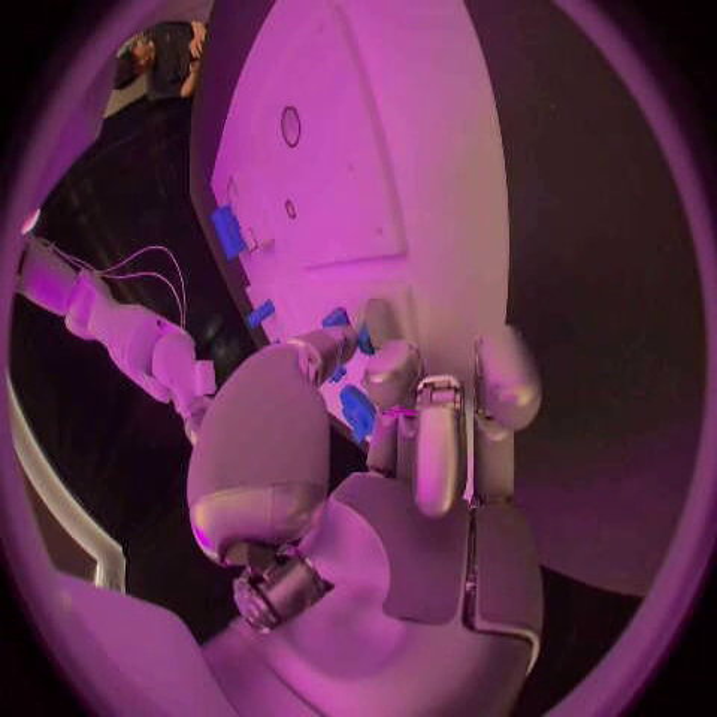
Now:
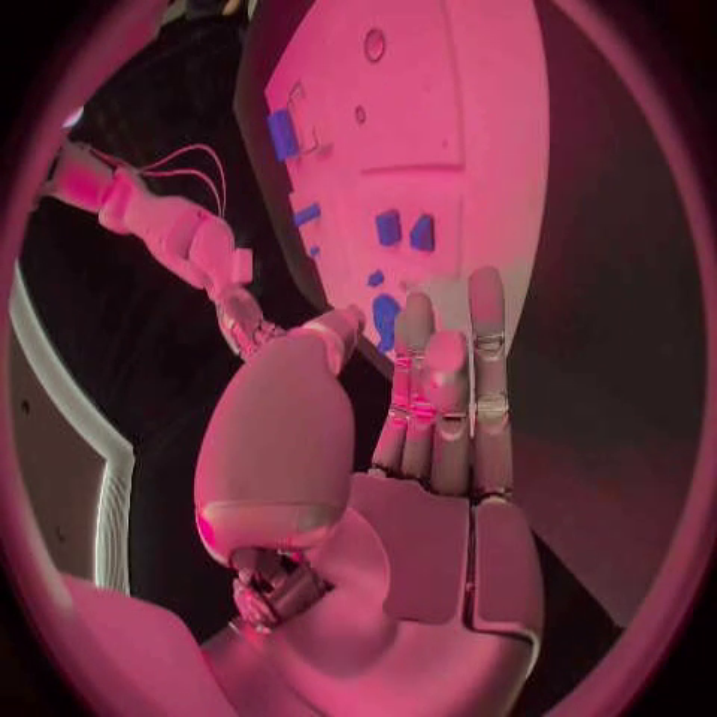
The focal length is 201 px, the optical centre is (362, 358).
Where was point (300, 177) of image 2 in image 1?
[252, 274]
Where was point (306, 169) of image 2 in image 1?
[256, 267]
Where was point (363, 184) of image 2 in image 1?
[308, 282]
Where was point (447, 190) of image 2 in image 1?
[392, 281]
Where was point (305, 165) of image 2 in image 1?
[254, 262]
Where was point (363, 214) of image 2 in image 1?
[314, 312]
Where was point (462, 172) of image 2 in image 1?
[405, 260]
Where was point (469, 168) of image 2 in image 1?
[412, 254]
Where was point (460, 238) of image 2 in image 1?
[416, 330]
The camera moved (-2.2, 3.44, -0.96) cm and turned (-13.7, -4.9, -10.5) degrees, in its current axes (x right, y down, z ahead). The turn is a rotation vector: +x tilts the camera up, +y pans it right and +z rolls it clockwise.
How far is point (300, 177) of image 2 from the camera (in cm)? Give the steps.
Same point in image 1: (252, 274)
Lens distortion: too large to triangulate
Depth ≈ 27.0 cm
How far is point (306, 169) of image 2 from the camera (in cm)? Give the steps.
Same point in image 1: (256, 267)
Lens distortion: too large to triangulate
Depth ≈ 24.7 cm
